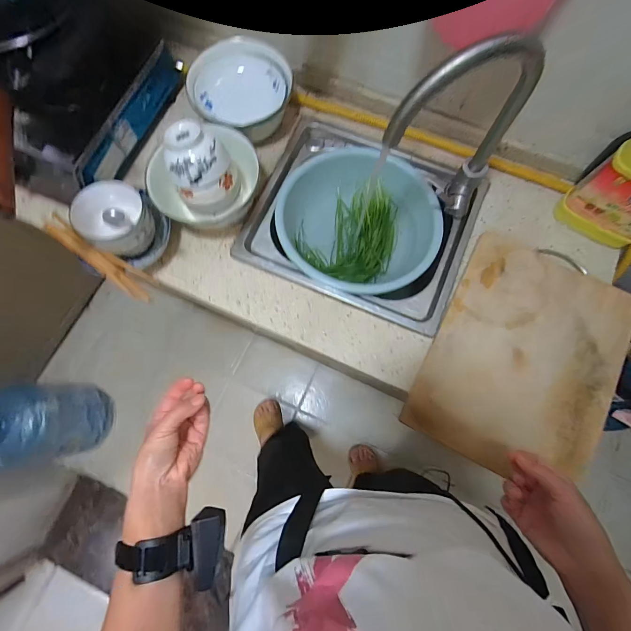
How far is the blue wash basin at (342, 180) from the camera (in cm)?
72.8
